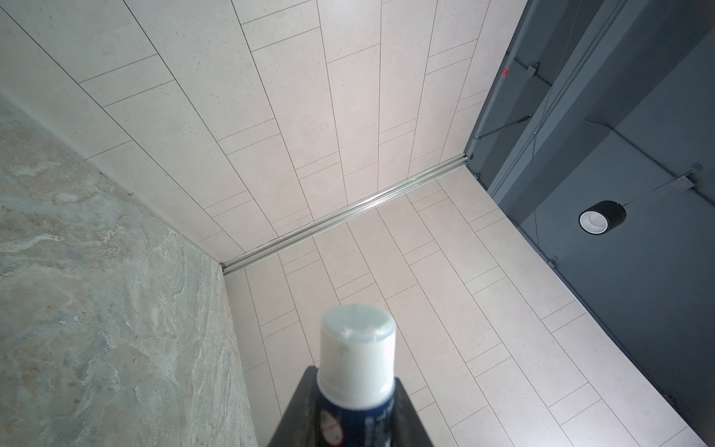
Q: How far back from the lens is the spot at pixel 181,336? Report lengths in cm.
A: 47.9
Q: What depth does the camera see the spot at pixel 603,113 at? Report lengths in cm.
A: 205.3
Q: From the camera, how far is the spot at pixel 221,146? Report lengths in cm.
A: 54.3
Q: Which is farther from the spot the photo was taken from, the spot at pixel 391,381 or the spot at pixel 577,312?
A: spot at pixel 577,312
Q: How far is the spot at pixel 603,113 located from the spot at pixel 105,30? Report lengths in cm.
A: 307.2
